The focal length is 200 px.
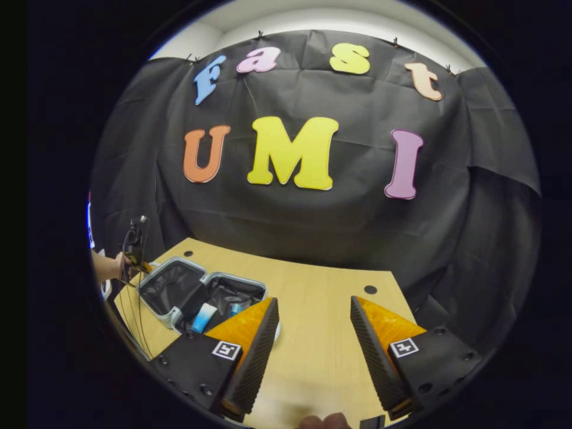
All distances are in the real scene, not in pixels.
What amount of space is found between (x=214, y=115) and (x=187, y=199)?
51.1 cm

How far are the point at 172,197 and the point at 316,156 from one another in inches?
29.70

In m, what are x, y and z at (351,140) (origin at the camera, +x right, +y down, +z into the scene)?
(0.267, -0.364, 0.748)

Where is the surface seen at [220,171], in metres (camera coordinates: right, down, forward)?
(-0.324, -0.243, 0.919)

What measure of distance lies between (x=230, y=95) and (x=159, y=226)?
86.5cm

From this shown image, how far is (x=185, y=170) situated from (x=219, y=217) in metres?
0.337

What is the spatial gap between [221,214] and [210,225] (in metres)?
0.098

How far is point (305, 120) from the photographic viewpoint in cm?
76.0

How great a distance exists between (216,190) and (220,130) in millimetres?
345

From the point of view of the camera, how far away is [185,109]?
79.7cm

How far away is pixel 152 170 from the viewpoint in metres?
0.850

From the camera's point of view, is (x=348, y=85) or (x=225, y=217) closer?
(x=348, y=85)

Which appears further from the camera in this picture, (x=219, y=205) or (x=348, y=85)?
(x=219, y=205)

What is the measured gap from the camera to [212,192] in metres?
0.949

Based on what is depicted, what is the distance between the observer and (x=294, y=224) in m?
0.886

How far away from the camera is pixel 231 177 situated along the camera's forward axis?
2.978 ft

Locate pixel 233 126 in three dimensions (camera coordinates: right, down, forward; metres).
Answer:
(-0.265, -0.487, 0.850)

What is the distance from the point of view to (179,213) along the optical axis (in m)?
0.956

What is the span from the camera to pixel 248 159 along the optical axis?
872mm

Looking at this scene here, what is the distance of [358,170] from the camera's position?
77.4cm
